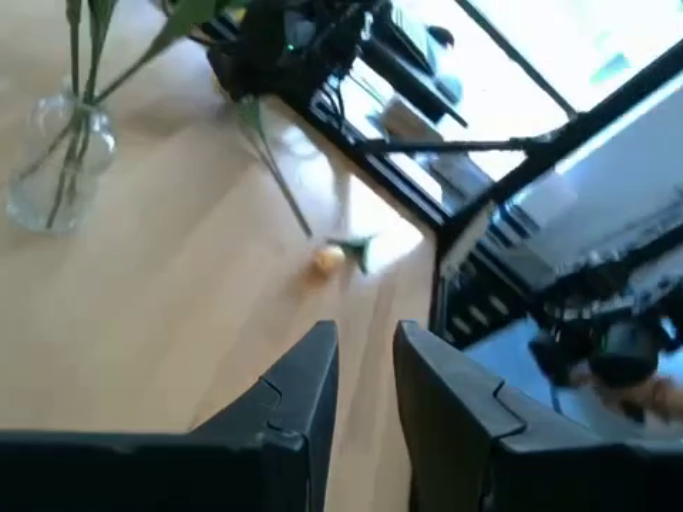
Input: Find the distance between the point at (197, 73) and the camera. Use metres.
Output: 0.646 metres
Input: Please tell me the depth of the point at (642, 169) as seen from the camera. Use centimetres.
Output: 331.9 centimetres
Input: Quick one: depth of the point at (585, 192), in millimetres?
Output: 3505 millimetres
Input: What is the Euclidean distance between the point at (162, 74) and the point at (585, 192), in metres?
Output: 3.552 metres
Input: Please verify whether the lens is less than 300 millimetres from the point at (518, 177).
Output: no
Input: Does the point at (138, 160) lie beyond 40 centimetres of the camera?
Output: yes
